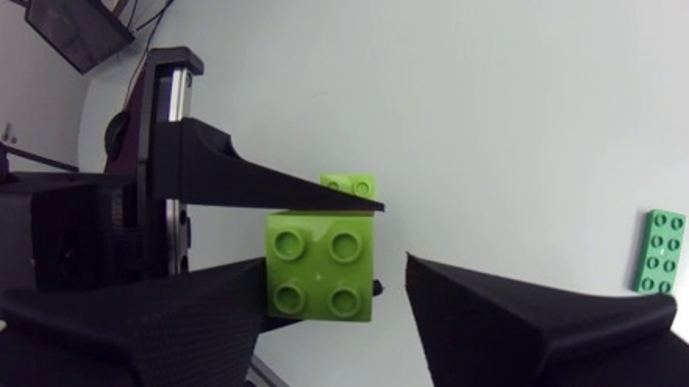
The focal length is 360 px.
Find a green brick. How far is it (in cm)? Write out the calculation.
Position in the image: (317, 242)
Edges: (267, 266), (372, 266)
Size in the image = 372 - 267 = 105 px
Real size: about 3.1 cm
Depth = focal length * real size / size in the image = 360 * 3.1 / 105 = 10.6 cm
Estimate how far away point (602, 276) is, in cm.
21.2
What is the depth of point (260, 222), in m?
0.413
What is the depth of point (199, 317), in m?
0.069
